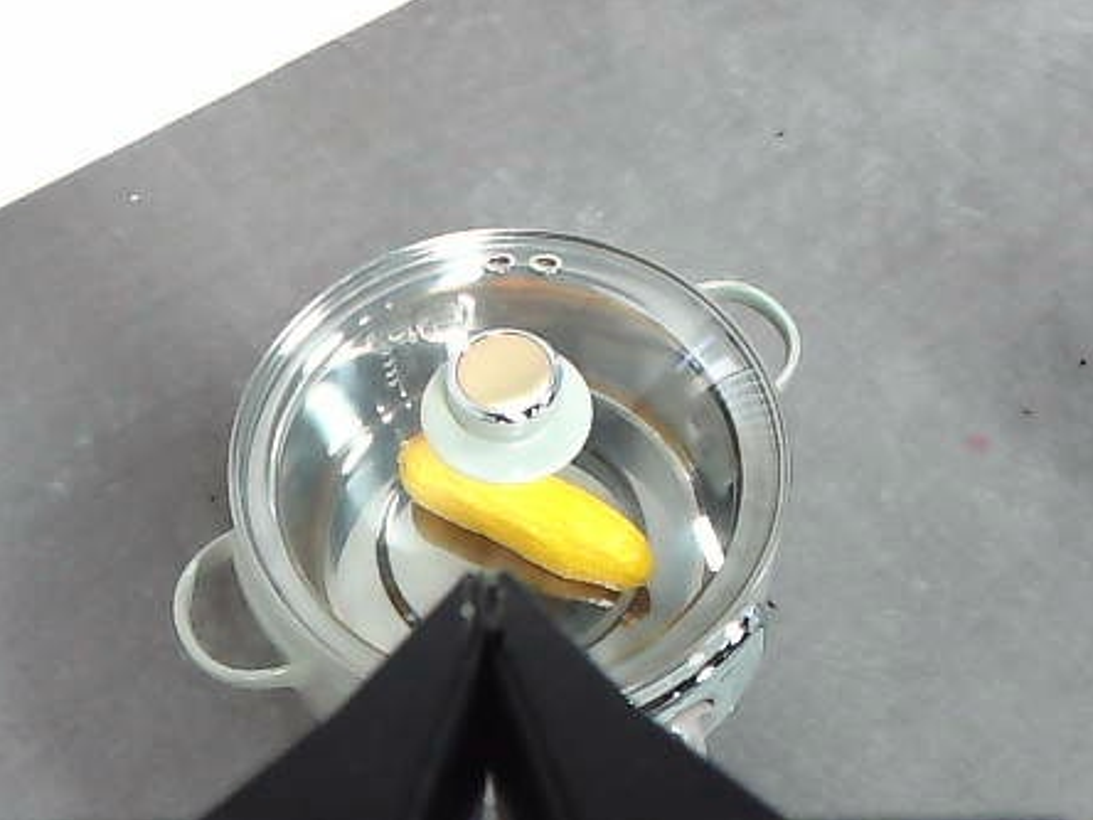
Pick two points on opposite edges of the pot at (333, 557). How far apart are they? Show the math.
Real size ≈ 24.0 cm
Opposite edges: (229, 455), (783, 504)
Size in pixels = √((783 − 229)² + (504 − 455)²) = 556 px
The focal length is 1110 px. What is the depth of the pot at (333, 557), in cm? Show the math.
Distance = focal length × real size / size in pixels = 1110 × 24.0 / 556 = 47.9 cm
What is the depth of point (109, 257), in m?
0.744
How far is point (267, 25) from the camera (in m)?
0.812
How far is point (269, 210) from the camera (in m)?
0.760
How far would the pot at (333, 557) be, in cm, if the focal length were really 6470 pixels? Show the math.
Distance = focal length × real size / size in pixels = 6470 × 24.0 / 556 = 279.3 cm
